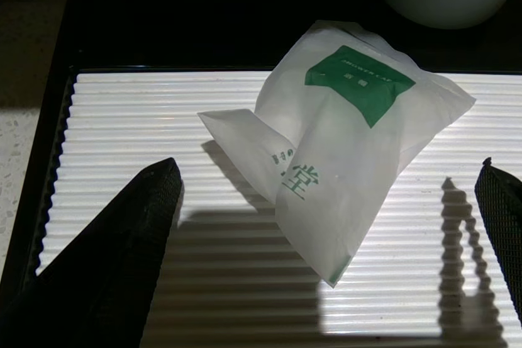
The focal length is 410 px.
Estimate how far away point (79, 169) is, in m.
0.143
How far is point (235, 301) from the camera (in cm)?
13.2
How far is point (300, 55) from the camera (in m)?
0.139
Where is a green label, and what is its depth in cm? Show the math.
Position in the image: (349, 72)
Edge pixels: (324, 59), (392, 104)
Size in the image = sqrt((392 - 324)^2 + (104 - 59)^2) = 82 px
True size: about 2.7 cm
Depth = focal length * true size / size in the image = 410 * 2.7 / 82 = 13.5 cm
